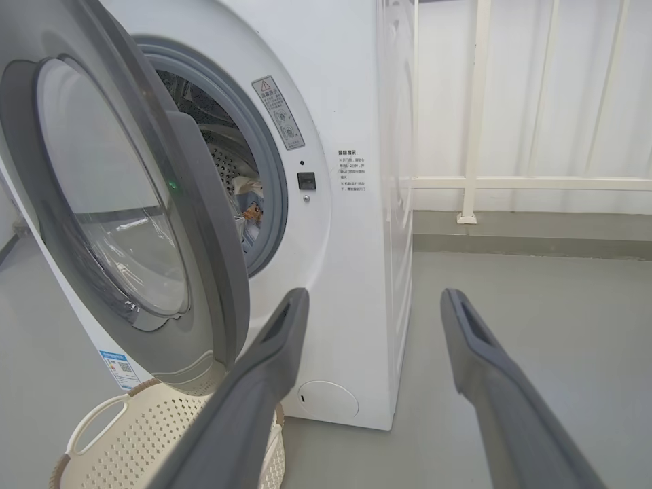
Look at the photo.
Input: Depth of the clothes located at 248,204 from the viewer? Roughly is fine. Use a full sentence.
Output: From the viewpoint of this photo, the clothes located at 248,204 is 23 inches away.
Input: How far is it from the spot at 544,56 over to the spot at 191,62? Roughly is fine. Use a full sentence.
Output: The real-world distance between the spot at 544,56 and the spot at 191,62 is approximately 37 inches.
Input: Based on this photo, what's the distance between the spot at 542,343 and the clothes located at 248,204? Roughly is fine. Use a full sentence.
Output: The distance separating the spot at 542,343 and the clothes located at 248,204 is roughly 26 inches.
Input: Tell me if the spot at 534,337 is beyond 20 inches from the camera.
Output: Yes
